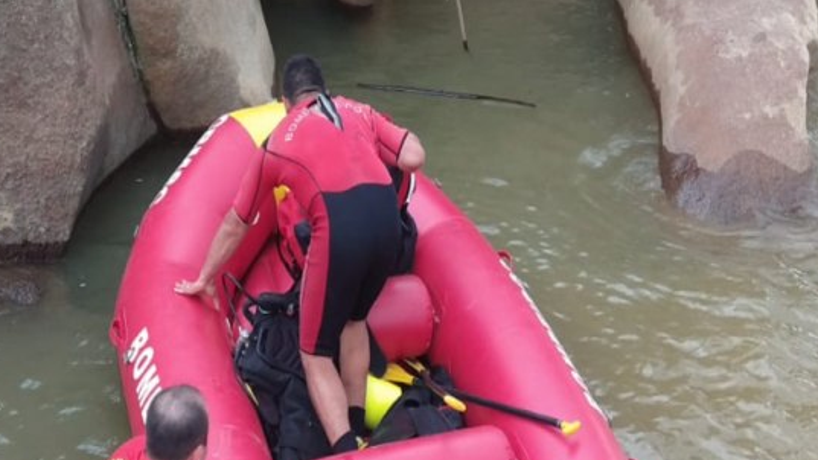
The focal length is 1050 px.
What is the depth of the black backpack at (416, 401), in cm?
351.2
